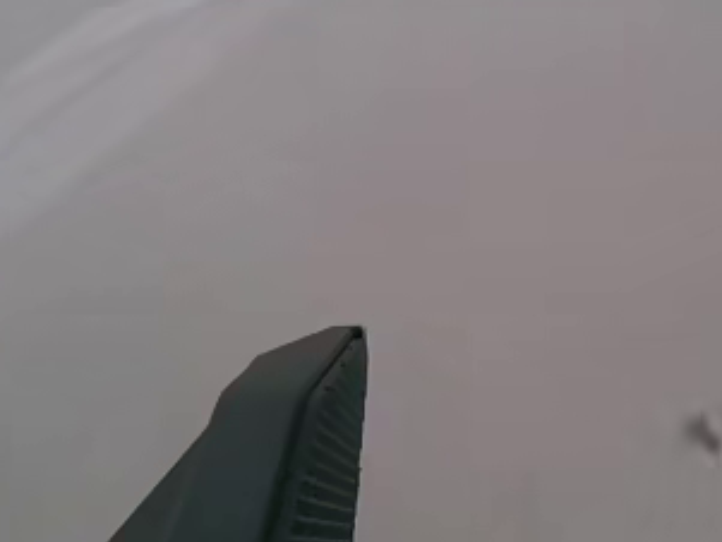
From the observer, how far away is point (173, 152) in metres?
0.259

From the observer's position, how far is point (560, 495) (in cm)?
14.3

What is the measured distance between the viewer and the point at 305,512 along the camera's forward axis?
70 millimetres

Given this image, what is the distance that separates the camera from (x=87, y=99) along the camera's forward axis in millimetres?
280

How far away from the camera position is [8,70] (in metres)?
0.296

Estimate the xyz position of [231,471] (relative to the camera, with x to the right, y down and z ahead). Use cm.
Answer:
(-0.9, 1.5, 7.1)

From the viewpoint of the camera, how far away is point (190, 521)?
68mm

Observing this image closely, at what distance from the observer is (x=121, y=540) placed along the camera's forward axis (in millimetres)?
69

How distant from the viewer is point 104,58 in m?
0.293

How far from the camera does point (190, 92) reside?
0.904ft
